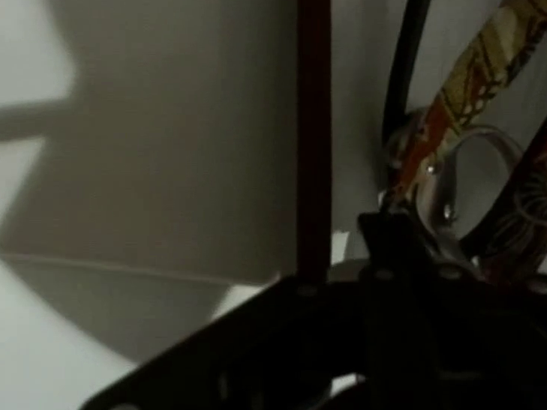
Which one is more distant from the lens: pixel column 88, row 55 or pixel column 97, row 405?
1) pixel column 88, row 55 2) pixel column 97, row 405
1) pixel column 88, row 55
Depth ordering question: pixel column 29, row 225 in front of pixel column 375, row 187 relative to the camera?
1) Yes 2) No
1) Yes
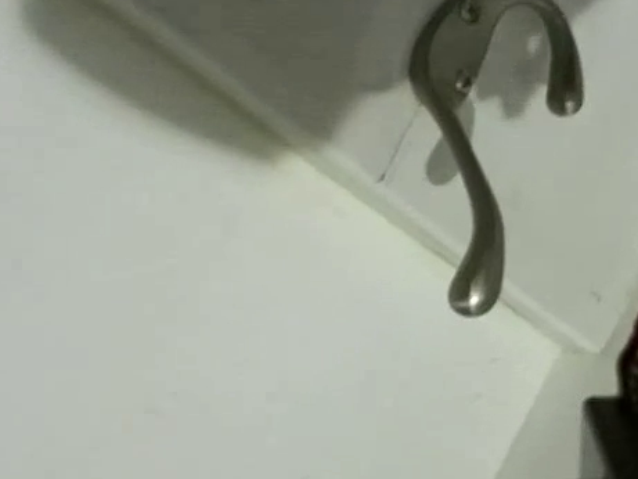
Which one is more distant from the lens: pixel column 624, row 291 or pixel column 75, row 464?
1) pixel column 624, row 291 2) pixel column 75, row 464
1) pixel column 624, row 291
Depth ordering question: pixel column 545, row 392 in front of pixel column 3, row 295 relative to the camera?
1) Yes 2) No
2) No
